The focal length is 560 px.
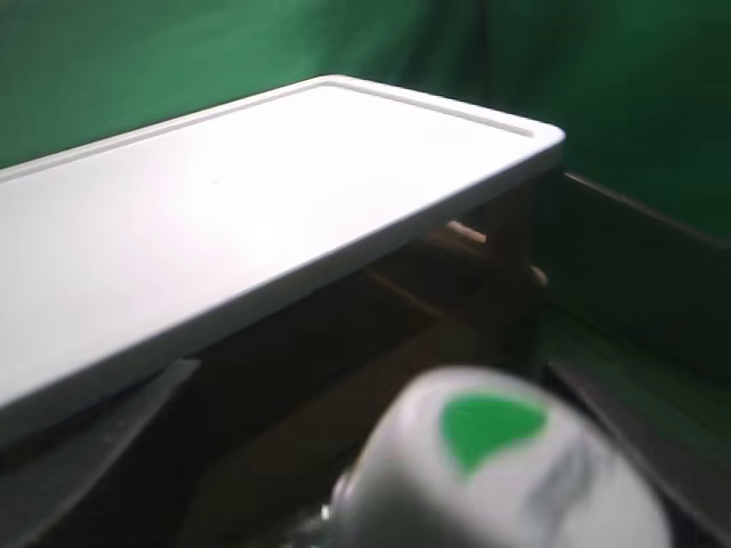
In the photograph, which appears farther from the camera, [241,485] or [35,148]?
[35,148]

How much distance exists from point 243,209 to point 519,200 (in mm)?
155

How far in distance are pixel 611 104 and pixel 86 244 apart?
414mm

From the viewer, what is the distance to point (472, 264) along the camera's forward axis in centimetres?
36.0

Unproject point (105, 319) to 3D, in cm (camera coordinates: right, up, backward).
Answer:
(-8.9, -2.2, -19.4)

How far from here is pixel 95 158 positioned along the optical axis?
34.8 centimetres

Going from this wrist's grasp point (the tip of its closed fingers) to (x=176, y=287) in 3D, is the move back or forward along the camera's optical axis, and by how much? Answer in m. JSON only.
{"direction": "forward", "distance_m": 0.087}

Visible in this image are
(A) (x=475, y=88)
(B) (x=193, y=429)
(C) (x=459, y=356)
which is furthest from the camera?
(A) (x=475, y=88)

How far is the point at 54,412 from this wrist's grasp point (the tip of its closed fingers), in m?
0.111

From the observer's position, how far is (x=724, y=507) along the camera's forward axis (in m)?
0.069

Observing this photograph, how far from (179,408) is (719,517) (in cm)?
7.7

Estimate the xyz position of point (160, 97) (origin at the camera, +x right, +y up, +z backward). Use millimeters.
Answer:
(-144, 111, -398)

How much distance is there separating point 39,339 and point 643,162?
45.8 centimetres

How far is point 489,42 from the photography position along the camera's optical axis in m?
0.533

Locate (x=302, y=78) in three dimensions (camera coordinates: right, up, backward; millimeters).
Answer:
(-52, 144, -459)

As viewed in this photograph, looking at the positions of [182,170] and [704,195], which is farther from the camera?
[704,195]

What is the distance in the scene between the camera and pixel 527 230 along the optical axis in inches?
12.87

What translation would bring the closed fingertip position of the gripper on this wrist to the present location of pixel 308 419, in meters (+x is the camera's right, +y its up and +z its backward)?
(-0.028, -0.044, -0.139)

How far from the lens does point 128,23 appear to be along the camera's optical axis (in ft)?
1.202

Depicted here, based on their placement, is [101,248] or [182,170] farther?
[182,170]

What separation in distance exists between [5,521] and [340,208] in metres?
0.197

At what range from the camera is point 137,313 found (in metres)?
0.195

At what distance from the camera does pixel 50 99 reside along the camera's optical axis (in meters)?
0.356

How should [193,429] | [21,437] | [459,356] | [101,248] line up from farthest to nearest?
[459,356], [101,248], [21,437], [193,429]

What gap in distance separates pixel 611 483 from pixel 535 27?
0.487 metres

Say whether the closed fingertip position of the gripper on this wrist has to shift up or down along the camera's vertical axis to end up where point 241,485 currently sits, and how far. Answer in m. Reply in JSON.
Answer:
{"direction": "down", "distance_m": 0.067}

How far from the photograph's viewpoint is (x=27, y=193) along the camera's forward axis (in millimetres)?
308
